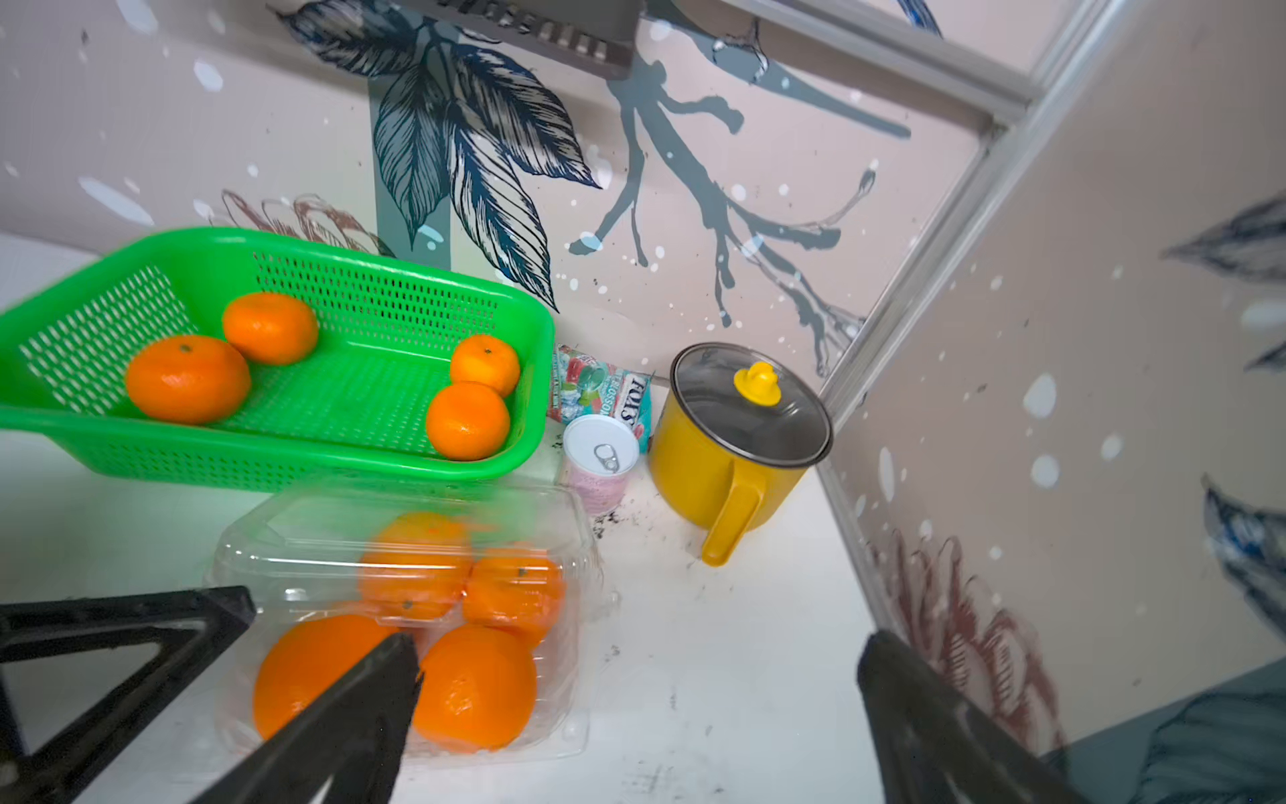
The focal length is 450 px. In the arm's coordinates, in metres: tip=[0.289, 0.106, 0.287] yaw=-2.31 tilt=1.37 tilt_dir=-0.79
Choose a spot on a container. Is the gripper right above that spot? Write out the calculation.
Container: at (743, 431)
Where the gripper would land: below the picture
Error right in the picture ≈ 0.132 m
Error up in the picture ≈ 0.261 m
Picture right, in the arm's axes = (cos(yaw), sin(yaw)) = (cos(-2.31), sin(-2.31)) = (-0.674, -0.739)
Picture up, in the arm's axes = (-sin(yaw), cos(yaw)) = (0.739, -0.674)
Move = error right × picture right + error up × picture up = 0.132 × (-0.674, -0.739) + 0.261 × (0.739, -0.674) = (0.104, -0.273) m
Goal = tip + move = (0.289, 0.106) + (0.104, -0.273) = (0.393, -0.167) m
Distance to move = √(0.104² + (-0.273)²) = 0.292 m
Lined up (within 0.02 m)? 0.292 ≥ 0.02, so no
